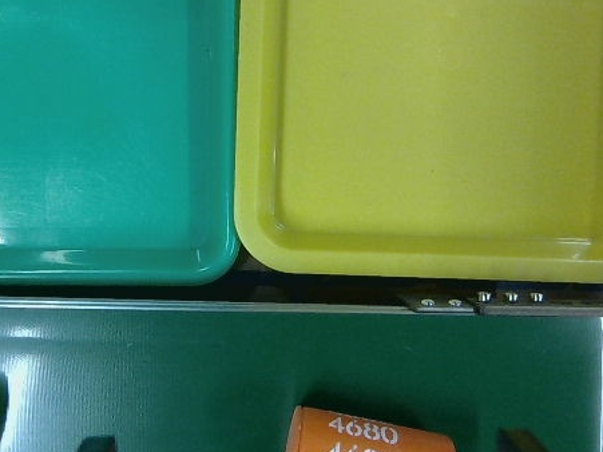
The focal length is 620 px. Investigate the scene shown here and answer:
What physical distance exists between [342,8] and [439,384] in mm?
233

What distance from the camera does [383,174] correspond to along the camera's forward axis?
1.317 ft

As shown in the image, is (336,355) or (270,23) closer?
(336,355)

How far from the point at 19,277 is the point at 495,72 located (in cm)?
32.2

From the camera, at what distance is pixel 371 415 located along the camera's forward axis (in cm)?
34.5

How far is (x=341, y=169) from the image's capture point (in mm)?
400

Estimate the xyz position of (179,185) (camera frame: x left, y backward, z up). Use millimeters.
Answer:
(78, -395, 26)

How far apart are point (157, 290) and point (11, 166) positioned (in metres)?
0.124

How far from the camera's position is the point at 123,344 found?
33.3 cm

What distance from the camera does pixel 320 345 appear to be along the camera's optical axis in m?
0.340

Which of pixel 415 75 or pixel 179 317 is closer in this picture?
pixel 179 317

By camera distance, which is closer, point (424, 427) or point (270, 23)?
point (424, 427)

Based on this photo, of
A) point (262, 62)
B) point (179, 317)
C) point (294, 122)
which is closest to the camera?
point (179, 317)

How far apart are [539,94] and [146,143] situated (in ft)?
0.823

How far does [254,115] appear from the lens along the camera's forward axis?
0.369 metres

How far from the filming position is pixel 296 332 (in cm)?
33.8

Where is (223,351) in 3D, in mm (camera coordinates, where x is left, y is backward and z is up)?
(42, -336, -68)

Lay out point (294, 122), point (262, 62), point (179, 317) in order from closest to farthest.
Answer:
point (179, 317) < point (262, 62) < point (294, 122)

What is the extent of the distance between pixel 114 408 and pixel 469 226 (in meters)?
0.243

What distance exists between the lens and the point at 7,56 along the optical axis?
0.384 metres

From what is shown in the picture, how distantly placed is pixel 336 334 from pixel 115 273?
0.458 feet

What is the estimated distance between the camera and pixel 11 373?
1.088 feet

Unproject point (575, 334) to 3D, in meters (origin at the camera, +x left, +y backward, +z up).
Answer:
(-0.147, -0.345, -0.059)
